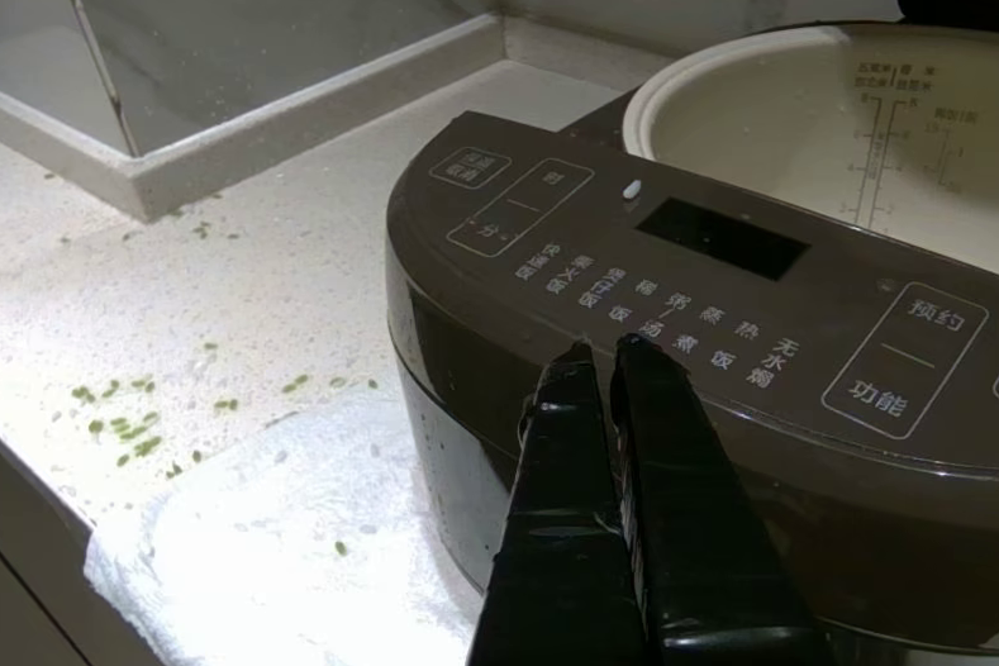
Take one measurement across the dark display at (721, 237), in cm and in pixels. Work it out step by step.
True size ≈ 4.0 cm
Edges: (651, 212), (792, 263)
Size in the image = √((792 - 651)² + (263 - 212)²) = 150 px
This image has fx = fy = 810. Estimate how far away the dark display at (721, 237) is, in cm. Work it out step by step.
Depth = focal length · true size / size in the image = 810 · 4.0 / 150 = 21.6 cm
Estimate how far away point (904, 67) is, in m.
0.39
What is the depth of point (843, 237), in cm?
20.0
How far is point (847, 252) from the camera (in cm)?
19.5
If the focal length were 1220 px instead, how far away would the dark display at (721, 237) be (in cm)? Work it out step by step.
Depth = focal length · true size / size in the image = 1220 · 4.0 / 150 = 32.5 cm
